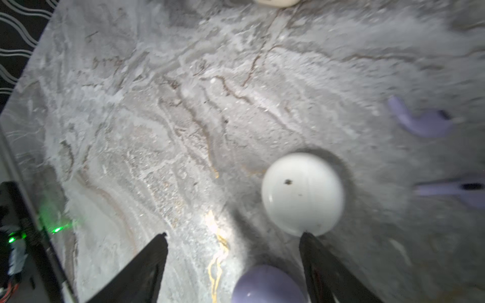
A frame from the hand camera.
If I drag the lavender earbuds located at (422, 123) straight away from the marble located at (157, 105), which way does it move in the image, right or left?
=> Right.
Sweeping the gripper from the image's left edge toward its right edge, which object does it meet first, the marble located at (157, 105) or the lavender earbuds located at (422, 123)?
=> The marble.
Suppose the lens is sharp at the distance of the lavender earbuds located at (422, 123). Is the marble located at (157, 105) blurry from being in front of the focus or behind the focus?
=> Behind the focus.
